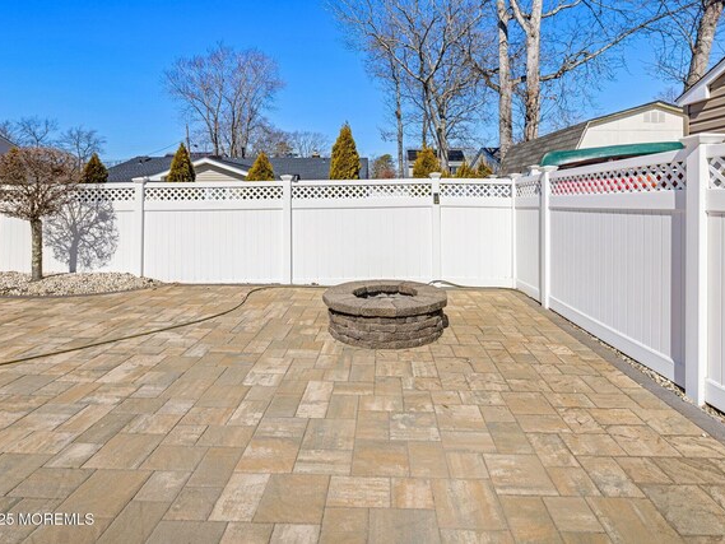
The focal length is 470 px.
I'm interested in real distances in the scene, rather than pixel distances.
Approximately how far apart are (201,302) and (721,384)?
220 inches

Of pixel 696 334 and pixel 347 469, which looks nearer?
pixel 347 469

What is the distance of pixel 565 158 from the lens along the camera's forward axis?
770 centimetres

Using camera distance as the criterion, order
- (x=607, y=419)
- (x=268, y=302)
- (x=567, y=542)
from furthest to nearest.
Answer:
1. (x=268, y=302)
2. (x=607, y=419)
3. (x=567, y=542)

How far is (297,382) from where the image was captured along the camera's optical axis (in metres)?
3.47

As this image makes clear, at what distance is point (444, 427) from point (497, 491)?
653mm

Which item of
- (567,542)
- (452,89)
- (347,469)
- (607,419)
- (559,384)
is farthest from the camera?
(452,89)

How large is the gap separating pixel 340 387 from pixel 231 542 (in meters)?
1.63

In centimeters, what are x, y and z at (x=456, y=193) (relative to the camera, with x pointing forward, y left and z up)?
(720, -145, 122)

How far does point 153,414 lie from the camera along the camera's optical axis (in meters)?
2.94

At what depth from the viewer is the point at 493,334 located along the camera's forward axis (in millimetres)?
4728

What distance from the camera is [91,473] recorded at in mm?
2267

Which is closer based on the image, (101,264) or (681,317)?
(681,317)

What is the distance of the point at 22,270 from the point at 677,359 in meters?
9.00

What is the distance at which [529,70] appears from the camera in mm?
11149

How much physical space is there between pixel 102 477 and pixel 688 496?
8.64ft

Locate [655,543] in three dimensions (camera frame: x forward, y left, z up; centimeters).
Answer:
(172, -109, -101)

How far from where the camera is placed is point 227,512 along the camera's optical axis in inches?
77.0

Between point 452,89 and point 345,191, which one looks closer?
point 345,191

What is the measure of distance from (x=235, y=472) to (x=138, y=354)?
2292mm

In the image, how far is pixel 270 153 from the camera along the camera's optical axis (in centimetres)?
3343

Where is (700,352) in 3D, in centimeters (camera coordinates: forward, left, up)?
(287, -210, -50)

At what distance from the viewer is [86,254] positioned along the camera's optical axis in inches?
308
